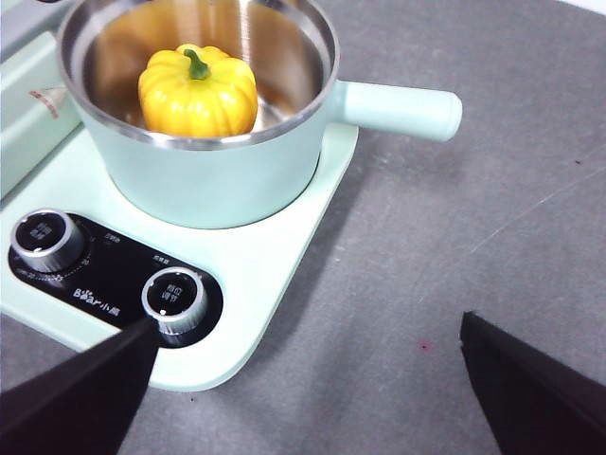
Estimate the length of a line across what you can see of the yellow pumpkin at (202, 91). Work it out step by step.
Real span: about 7.5 cm
Opposite edges: (138, 91), (256, 91)
Apparent span = 256 - 138 = 118 px
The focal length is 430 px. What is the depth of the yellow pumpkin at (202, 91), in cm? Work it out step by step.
Depth = focal length * real span / apparent span = 430 * 7.5 / 118 = 27.3 cm
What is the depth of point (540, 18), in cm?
56.1
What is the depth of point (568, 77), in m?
0.502
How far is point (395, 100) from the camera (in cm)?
27.2
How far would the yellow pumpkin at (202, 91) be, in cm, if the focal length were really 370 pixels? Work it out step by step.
Depth = focal length * real span / apparent span = 370 * 7.5 / 118 = 23.5 cm
